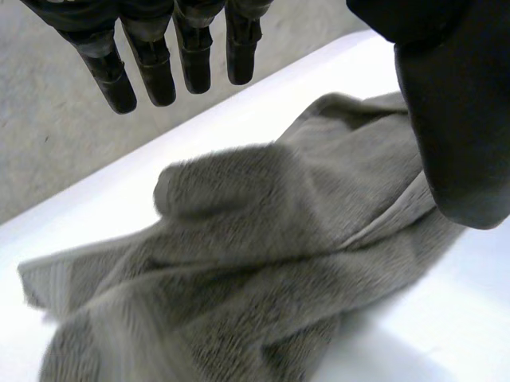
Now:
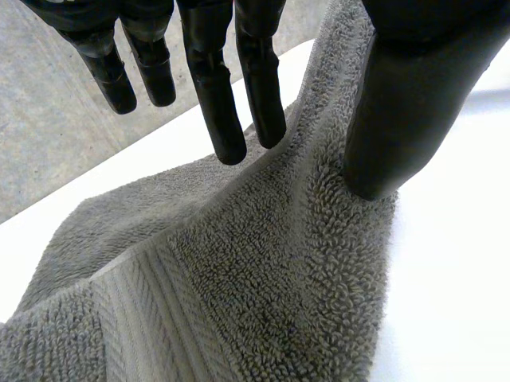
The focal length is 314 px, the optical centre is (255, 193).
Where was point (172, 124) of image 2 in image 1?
[214, 110]
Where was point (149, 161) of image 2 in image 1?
[196, 143]
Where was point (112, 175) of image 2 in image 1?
[160, 155]
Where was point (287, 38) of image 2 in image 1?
[328, 31]
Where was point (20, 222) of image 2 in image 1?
[73, 194]
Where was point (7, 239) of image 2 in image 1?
[64, 208]
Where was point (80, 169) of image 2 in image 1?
[126, 149]
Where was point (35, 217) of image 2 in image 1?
[88, 190]
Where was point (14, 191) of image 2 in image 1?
[68, 165]
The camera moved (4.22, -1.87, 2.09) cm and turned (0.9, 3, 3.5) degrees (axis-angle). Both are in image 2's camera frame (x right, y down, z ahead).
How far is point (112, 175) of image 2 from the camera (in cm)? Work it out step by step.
In image 1: (160, 155)
Lens distortion: small
Without the rotation = (160, 155) rotated by (-0.9, -3, -3.5) degrees = (140, 166)
Disparity in x = 140 − 112 = 28 px
Pixels from centre = 140 − 255 = -115 px
Depth = (focal length × move right − pixels from centre × move ahead) ÷ disparity = (314 × 4.22 − (-115) × 2.09) ÷ 28 = (1325.08 − (-240.35)) ÷ 28 = 1565.43 ÷ 28 = 55.9 cm
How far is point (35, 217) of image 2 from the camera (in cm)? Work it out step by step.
In image 1: (88, 190)
Lens distortion: small
Without the rotation = (88, 190) rotated by (-0.9, -3, -3.5) degrees = (67, 206)
Disparity in x = 67 − 35 = 32 px
Pixels from centre = 67 − 255 = -188 px
Depth = (focal length × move right − pixels from centre × move ahead) ÷ disparity = (314 × 4.22 − (-188) × 2.09) ÷ 32 = (1325.08 − (-392.92)) ÷ 32 = 1718 ÷ 32 = 53.7 cm
